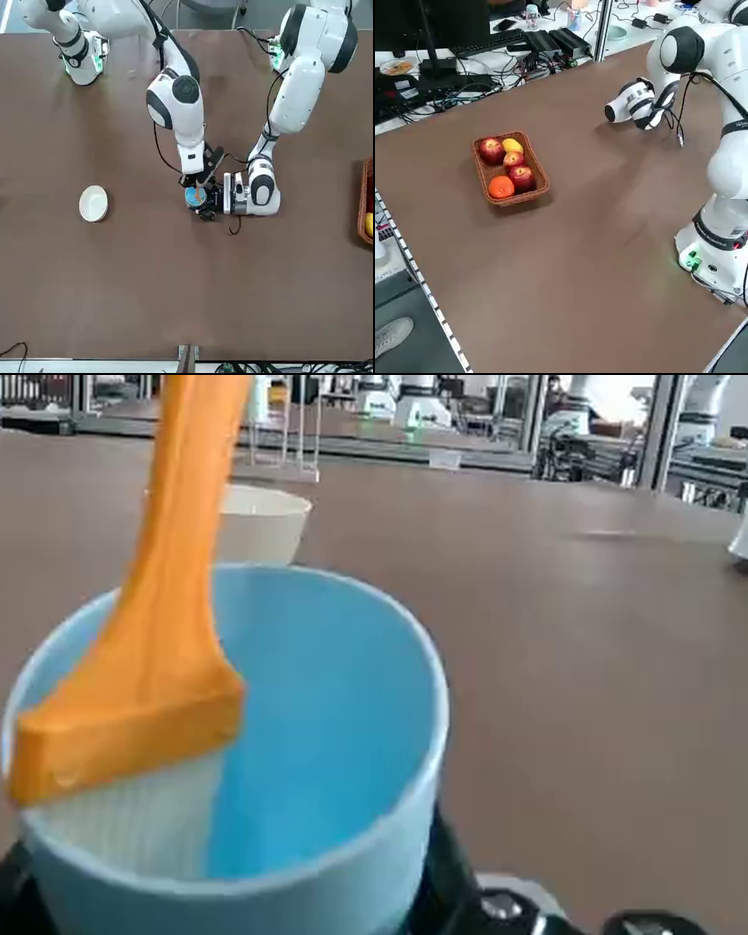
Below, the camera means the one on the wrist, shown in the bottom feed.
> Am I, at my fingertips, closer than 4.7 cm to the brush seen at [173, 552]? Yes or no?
No.
